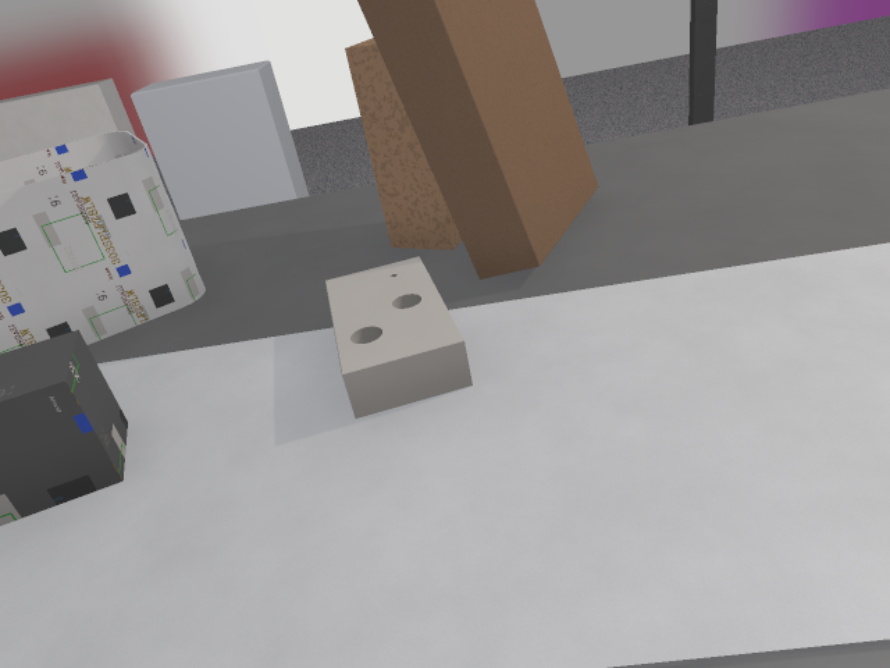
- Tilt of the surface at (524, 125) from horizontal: 75 degrees
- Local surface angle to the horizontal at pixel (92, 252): 90 degrees
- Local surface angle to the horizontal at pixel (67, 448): 90 degrees
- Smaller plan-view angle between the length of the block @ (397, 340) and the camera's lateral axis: 77 degrees
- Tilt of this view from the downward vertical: 60 degrees
